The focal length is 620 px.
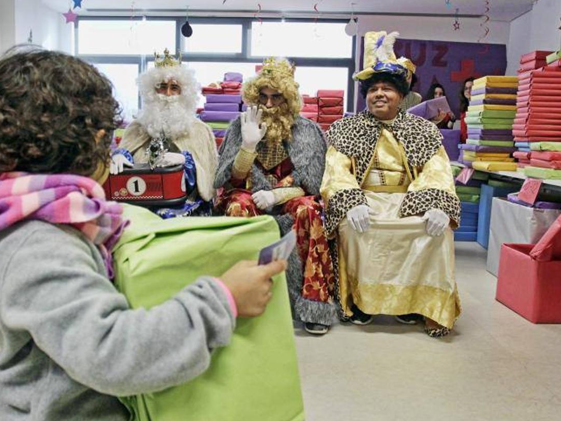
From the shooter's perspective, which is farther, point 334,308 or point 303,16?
point 303,16

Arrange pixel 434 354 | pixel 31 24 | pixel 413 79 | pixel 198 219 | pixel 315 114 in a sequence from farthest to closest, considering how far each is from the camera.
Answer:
1. pixel 31 24
2. pixel 315 114
3. pixel 413 79
4. pixel 434 354
5. pixel 198 219

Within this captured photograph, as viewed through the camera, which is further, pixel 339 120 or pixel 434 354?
pixel 339 120

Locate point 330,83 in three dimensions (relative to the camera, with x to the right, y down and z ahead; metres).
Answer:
(0.71, -1.80, 8.75)

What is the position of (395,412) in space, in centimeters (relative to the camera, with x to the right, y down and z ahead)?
(40, 70, 214)

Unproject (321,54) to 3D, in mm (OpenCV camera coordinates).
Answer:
(574, -2185, 8644)

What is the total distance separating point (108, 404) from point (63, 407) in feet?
0.25

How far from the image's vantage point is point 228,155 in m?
3.41

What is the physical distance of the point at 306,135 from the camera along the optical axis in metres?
3.43

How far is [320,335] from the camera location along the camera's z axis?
298 cm

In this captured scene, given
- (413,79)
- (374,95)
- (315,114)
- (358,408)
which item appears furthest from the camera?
(315,114)

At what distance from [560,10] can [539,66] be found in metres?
2.95

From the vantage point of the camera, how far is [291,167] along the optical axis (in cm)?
343

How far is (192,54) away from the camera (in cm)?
872

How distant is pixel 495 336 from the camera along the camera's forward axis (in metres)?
2.97

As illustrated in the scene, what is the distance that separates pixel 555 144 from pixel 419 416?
223cm

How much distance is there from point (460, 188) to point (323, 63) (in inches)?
158

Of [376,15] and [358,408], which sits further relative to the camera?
[376,15]

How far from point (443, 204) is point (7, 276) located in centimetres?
255

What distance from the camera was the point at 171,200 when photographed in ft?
10.6

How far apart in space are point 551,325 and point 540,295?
0.53 feet

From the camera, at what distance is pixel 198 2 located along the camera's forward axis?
790 centimetres

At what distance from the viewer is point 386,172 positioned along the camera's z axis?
3299 millimetres
